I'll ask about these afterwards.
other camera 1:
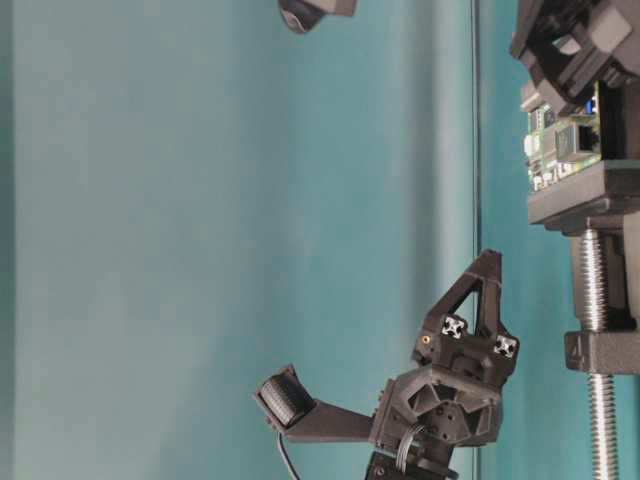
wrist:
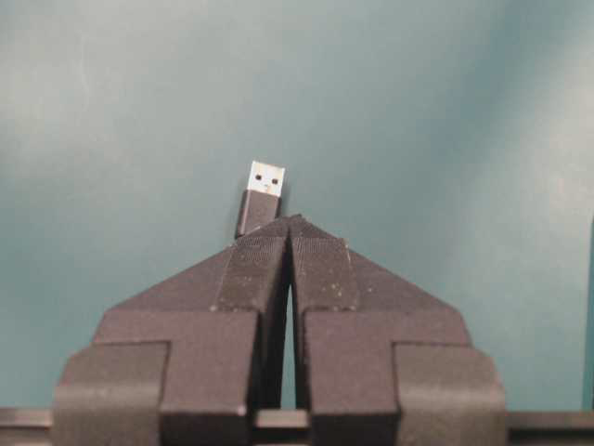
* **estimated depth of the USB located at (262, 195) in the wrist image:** 20.1 centimeters.
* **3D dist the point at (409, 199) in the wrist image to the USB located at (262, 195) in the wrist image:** 5.4 centimeters.
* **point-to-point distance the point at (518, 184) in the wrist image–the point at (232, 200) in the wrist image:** 10.5 centimeters.
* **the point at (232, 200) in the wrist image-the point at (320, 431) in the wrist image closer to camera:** The point at (320, 431) in the wrist image.
